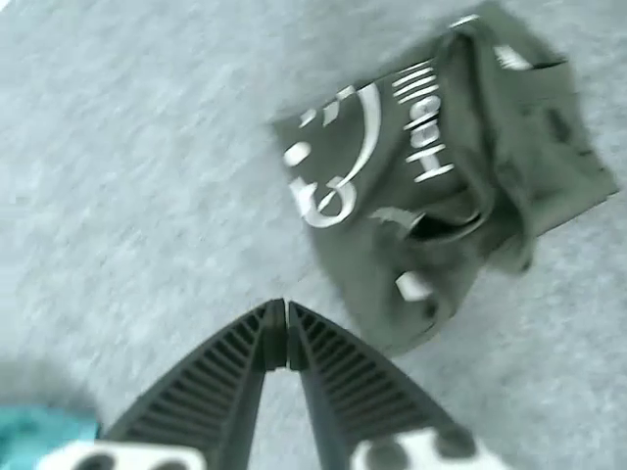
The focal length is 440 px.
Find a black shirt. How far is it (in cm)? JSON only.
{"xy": [440, 186], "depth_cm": 26.0}
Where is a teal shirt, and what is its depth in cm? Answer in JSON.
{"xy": [39, 430], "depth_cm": 27.8}
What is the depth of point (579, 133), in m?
0.258
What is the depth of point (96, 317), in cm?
31.1
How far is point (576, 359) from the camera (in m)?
0.262
